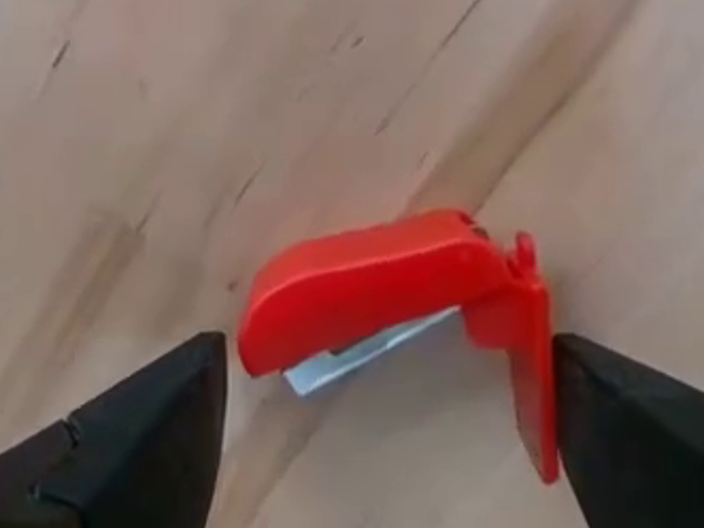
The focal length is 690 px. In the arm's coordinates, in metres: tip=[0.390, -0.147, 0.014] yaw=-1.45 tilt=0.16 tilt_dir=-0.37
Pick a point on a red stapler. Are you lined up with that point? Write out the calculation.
Red stapler: at (396, 299)
Spot straight below the gripper: (382, 362)
Offset right in the picture ≈ 0.000 m
Offset up in the picture ≈ 0.015 m
Picture right, in the arm's axes = (cos(yaw), sin(yaw)) = (cos(-1.45), sin(-1.45)) = (0.121, -0.993)
Picture up, in the arm's axes = (-sin(yaw), cos(yaw)) = (0.993, 0.121)
Move = offset right × picture right + offset up × picture up = 0.000 × (0.121, -0.993) + 0.015 × (0.993, 0.121) = (0.015, 0.002) m
Target = tip + move = (0.390, -0.147) + (0.015, 0.002) = (0.405, -0.145) m
Distance to move = √(0.015² + 0.002²) = 0.015 m
Lined up (within 0.02 m)? 0.015 < 0.02, so yes
